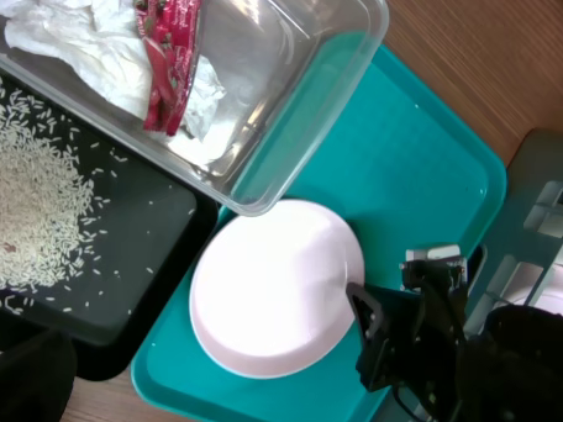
Q1. Up or down, and how much, to bring the fingers in line with the red wrapper in the wrist camera picture in mm?
A1. 78 up

Q2. What's the approach distance from the fingertips to the red wrapper in mm?
A2. 248

Q3. What lateral offset do the fingertips have to make up to be aligned with the red wrapper in mm?
A3. 70 left

